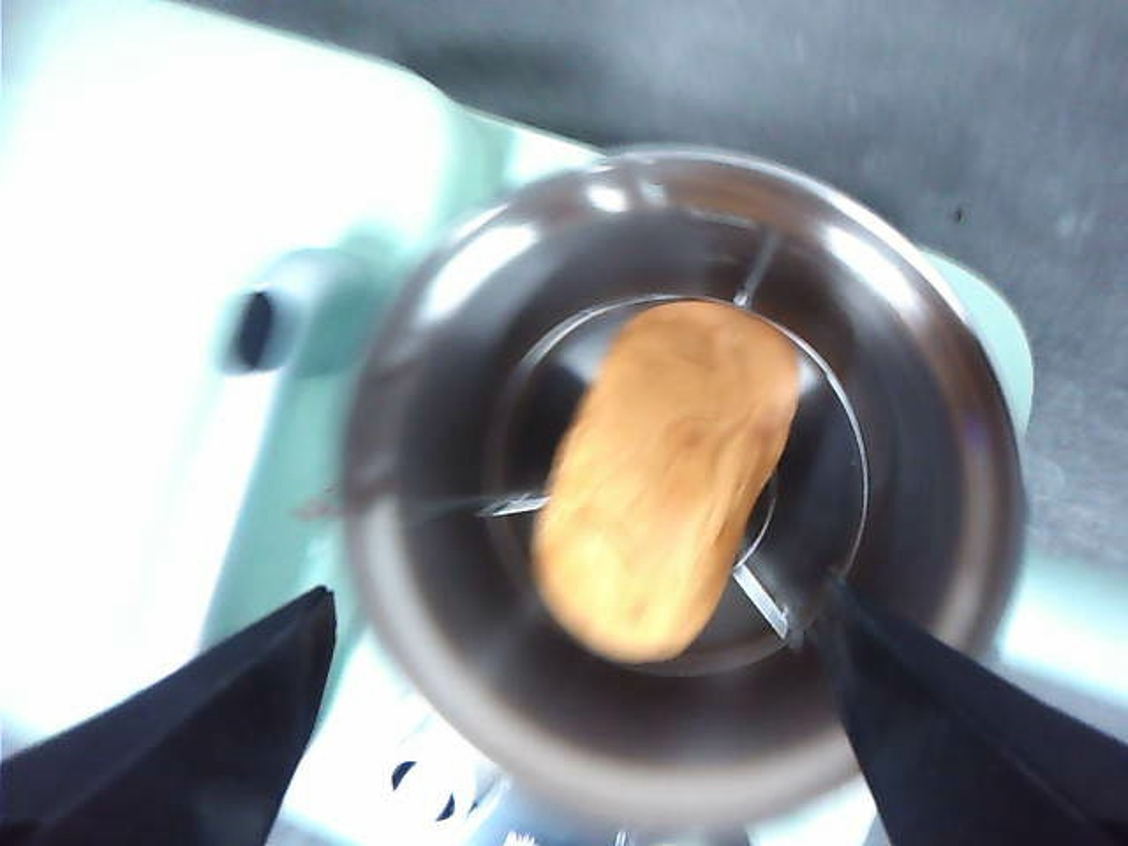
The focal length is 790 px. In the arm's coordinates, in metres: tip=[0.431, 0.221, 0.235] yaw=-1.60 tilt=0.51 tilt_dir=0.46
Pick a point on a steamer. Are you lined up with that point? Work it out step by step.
Steamer: at (919, 318)
Where the gripper would land: (654, 564)
Offset right in the picture ~ 0.056 m
Offset up in the picture ~ 0.054 m
Picture right, in the arm's axes = (cos(yaw), sin(yaw)) = (cos(-1.60), sin(-1.60)) = (-0.029, -1.000)
Picture up, in the arm's axes = (-sin(yaw), cos(yaw)) = (1.000, -0.029)
Move = offset right * picture right + offset up * picture up = 0.056 * (-0.029, -1.000) + 0.054 * (1.000, -0.029) = (0.052, -0.058) m
Goal = tip + move = (0.431, 0.221) + (0.052, -0.058) = (0.483, 0.163) m
Length of the move = sqrt(0.052**2 + (-0.058)**2) = 0.078 m
Lined up (within 0.02 m)? 0.078 >= 0.02, so no
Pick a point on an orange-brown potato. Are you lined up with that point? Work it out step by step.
Orange-brown potato: at (670, 473)
Where the gripper would land: (654, 564)
Offset right in the picture ~ 0.004 m
Offset up in the picture ~ 0.022 m
Picture right, in the arm's axes = (cos(yaw), sin(yaw)) = (cos(-1.60), sin(-1.60)) = (-0.029, -1.000)
Picture up, in the arm's axes = (-sin(yaw), cos(yaw)) = (1.000, -0.029)
Move = offset right * picture right + offset up * picture up = 0.004 * (-0.029, -1.000) + 0.022 * (1.000, -0.029) = (0.022, -0.005) m
Goal = tip + move = (0.431, 0.221) + (0.022, -0.005) = (0.453, 0.216) m
Length of the move = sqrt(0.022**2 + (-0.005)**2) = 0.023 m
Lined up (within 0.02 m)? 0.023 >= 0.02, so no
